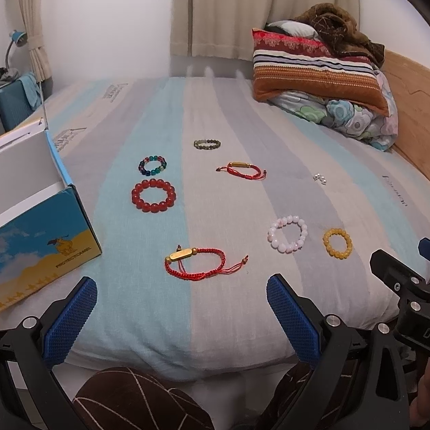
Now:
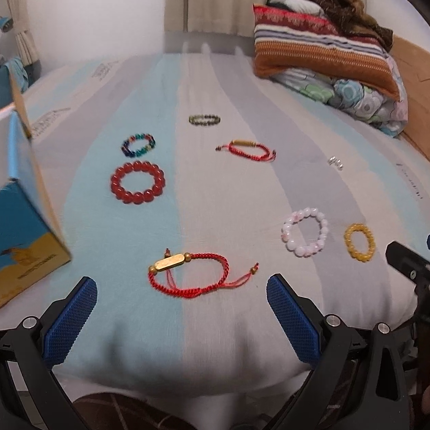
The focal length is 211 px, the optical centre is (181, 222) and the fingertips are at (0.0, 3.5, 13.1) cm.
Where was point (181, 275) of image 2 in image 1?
[189, 263]
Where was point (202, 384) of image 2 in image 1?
[206, 353]
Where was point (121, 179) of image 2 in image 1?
[140, 193]
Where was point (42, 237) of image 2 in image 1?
[83, 232]
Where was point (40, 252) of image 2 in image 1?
[79, 244]
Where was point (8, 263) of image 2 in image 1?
[52, 252]
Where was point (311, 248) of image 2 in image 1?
[291, 246]
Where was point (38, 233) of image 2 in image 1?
[81, 229]
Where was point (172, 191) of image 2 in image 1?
[181, 202]
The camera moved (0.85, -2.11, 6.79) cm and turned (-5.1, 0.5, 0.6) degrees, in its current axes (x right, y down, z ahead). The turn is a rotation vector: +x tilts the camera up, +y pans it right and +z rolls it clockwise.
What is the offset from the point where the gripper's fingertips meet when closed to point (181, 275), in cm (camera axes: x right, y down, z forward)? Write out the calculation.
In image 1: (189, 263)
Lens distortion: small
With the camera's turn undone = (189, 263) rotated by (5.1, -0.5, -0.6) degrees = (187, 244)
Shift in y = 244 - 275 = -31 px
Pixels from centre = 244 - 222 = 22 px
Depth = (focal length × move down - pixels from centre × move ahead) / shift = (211 × (-2.11) - 22 × 6.79) / (-31) = (-445.21 - 149.38) / (-31) = -594.59 / (-31) = 19.2 cm
Right of the camera = (x - centre x) × depth / focal length = (181 - 181) × 19.2 / 211 = 0.0 cm
Down from the camera = (y - centre y) × depth / focal length = (275 - 222) × 19.2 / 211 = 4.8 cm
From the fingertips = (right, down, depth) - fingertips = (0.0, 4.8, 19.2) - (0.0, 3.5, 13.1) = (0.0, 1.3, 6.1) cm
Is that point where the fingertips would close? no
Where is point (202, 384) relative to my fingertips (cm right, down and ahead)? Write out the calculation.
In image 1: (206, 353)
Lens distortion: too large to triangulate
Depth by eye ≈ 13.7 cm
Right of the camera ≈ 1.7 cm
Down from the camera ≈ 13.6 cm
From the fingertips = (right, down, depth) - fingertips = (1.7, 13.6, 13.7) - (0.0, 3.5, 13.1) = (1.7, 10.1, 0.6) cm
Is that point where the fingertips would close? no
